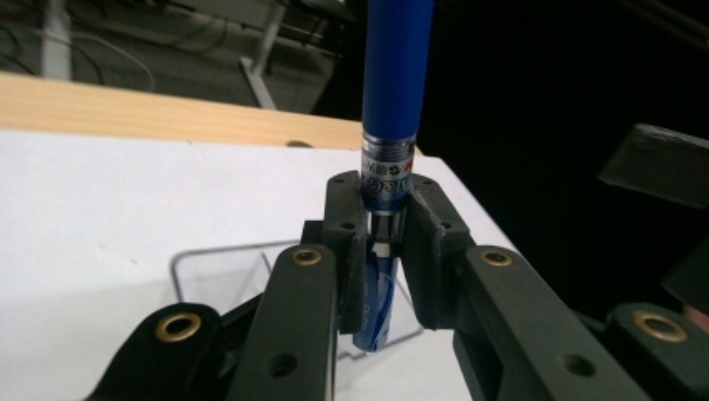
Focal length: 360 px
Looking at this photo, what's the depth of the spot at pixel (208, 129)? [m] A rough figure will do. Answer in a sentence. The estimated depth of the spot at pixel (208, 129) from the camera is 0.39 meters.
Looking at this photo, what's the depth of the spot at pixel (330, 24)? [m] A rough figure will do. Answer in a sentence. The estimated depth of the spot at pixel (330, 24) from the camera is 2.15 meters.
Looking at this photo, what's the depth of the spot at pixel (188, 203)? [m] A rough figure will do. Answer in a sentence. The estimated depth of the spot at pixel (188, 203) from the camera is 0.29 meters.
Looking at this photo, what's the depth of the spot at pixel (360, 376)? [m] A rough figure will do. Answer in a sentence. The estimated depth of the spot at pixel (360, 376) from the camera is 0.27 meters.
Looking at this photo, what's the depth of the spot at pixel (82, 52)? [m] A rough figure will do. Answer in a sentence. The estimated depth of the spot at pixel (82, 52) from the camera is 1.28 meters.
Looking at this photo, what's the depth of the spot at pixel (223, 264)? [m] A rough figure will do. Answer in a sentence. The estimated depth of the spot at pixel (223, 264) from the camera is 0.27 meters.
